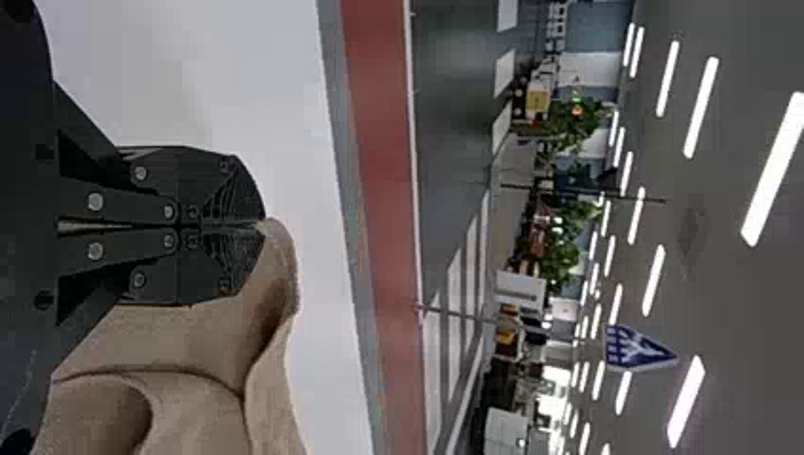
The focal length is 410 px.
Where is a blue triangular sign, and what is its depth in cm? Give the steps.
Pixel: (638, 355)
Opposite edges: (605, 348), (668, 348)
Size in pixels = 668 - 605 = 63 px
Physical size ≈ 46.0 cm
Distance = focal length · physical size / size in pixels = 410 · 46.0 / 63 = 299.4 cm
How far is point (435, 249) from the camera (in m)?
4.12
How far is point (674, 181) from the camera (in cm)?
600.4
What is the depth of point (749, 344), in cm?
329.9
